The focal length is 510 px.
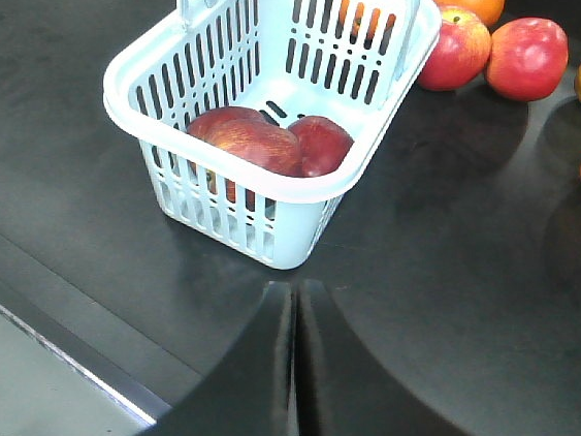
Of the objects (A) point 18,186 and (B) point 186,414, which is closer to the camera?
(B) point 186,414

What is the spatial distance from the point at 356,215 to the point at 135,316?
0.217 metres

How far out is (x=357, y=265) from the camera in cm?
46.1

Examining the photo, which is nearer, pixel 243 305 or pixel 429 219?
pixel 243 305

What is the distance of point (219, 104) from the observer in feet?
1.686

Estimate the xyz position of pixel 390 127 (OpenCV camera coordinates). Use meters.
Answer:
(0.112, -0.100, 0.566)

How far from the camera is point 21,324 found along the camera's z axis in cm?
40.2

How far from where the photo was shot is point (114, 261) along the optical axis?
44.4 cm

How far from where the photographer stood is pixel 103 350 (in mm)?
398

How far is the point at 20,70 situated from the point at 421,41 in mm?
438

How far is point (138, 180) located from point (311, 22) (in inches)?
9.53

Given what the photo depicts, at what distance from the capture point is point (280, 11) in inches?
20.27

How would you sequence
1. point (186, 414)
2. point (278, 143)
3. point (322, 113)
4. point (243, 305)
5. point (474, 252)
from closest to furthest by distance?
point (186, 414) < point (278, 143) < point (243, 305) < point (474, 252) < point (322, 113)

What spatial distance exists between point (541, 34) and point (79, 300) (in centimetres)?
52.7

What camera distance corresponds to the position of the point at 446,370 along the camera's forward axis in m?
0.413

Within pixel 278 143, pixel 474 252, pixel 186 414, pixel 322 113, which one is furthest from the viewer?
pixel 322 113

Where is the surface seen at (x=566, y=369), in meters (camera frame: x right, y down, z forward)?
(0.223, 0.122, 0.423)

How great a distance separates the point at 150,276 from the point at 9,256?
4.64 inches

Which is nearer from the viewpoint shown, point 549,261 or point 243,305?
point 243,305

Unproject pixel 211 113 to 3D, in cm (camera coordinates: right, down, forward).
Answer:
(-6.9, -9.3, 45.2)

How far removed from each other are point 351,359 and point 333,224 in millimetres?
400

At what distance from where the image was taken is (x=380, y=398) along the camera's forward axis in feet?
0.241

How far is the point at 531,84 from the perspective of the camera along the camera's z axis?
1.835ft
